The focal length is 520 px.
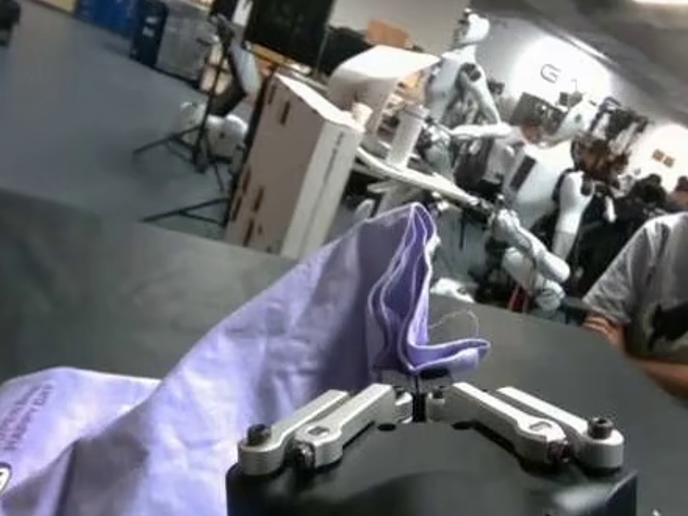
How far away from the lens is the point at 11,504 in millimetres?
252

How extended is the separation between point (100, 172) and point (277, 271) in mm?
2490

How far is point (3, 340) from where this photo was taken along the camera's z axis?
0.370 m

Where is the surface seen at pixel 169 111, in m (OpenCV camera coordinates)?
(-1.453, -1.227, 4.450)

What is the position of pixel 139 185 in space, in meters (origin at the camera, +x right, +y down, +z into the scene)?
(-1.068, -0.383, 2.814)

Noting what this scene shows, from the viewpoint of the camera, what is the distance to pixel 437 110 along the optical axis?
9.481 ft

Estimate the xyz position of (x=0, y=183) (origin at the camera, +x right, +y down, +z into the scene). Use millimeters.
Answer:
(-1422, -309, 2267)

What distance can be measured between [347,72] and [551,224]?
1399 mm

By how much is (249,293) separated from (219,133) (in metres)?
3.320

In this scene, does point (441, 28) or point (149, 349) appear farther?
point (441, 28)

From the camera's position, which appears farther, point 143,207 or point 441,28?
point 441,28

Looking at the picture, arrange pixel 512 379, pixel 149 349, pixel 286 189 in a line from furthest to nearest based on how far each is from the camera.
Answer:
pixel 286 189
pixel 512 379
pixel 149 349

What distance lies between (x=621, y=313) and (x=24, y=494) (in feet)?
4.216

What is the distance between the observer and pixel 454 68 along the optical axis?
109.44 inches

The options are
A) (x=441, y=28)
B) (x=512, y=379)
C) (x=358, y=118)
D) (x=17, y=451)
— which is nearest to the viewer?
(x=17, y=451)

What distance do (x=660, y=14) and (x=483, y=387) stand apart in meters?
6.594

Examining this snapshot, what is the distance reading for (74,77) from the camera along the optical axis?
4261mm

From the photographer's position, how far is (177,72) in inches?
236.07

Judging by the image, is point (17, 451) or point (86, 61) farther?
point (86, 61)

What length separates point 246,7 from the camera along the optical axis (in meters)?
2.871

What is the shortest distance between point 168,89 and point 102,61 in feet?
2.149

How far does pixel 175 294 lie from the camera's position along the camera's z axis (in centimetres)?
49.6

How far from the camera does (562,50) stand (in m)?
6.025
